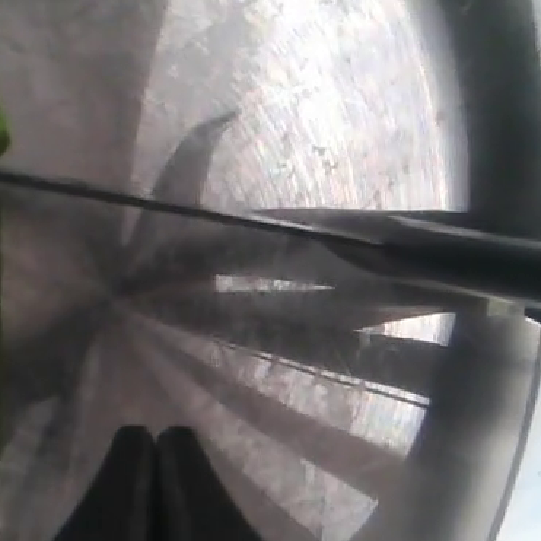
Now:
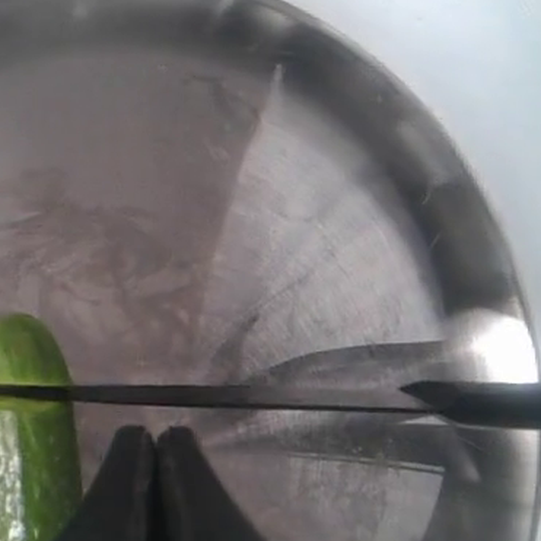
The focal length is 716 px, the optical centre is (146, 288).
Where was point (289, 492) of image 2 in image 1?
[277, 377]
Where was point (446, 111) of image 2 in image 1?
out of view
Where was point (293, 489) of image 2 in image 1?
[283, 374]
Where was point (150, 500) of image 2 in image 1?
on the gripper
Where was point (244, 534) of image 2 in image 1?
on the gripper
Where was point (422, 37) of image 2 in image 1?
out of view
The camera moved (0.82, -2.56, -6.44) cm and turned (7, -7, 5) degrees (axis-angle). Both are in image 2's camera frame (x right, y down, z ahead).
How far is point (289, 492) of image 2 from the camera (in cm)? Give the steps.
In image 1: (277, 377)
Lens distortion: small
With the camera's turn undone = (277, 377) rotated by (-7, 7, -5) degrees = (386, 455)
Disparity in x = 386 - 289 = 97 px
Pixels from centre = 386 - 146 = 240 px
Depth = (focal length · move right - pixels from centre · move ahead) / disparity = (716 · 0.82 - 240 · (-6.44)) / 97 = (587.12 - (-1545.6)) / 97 = 2132.72 / 97 = 22.0 cm
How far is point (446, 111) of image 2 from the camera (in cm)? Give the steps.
In image 1: out of view, so can't triangulate
Depth by eye ≈ 25.5 cm
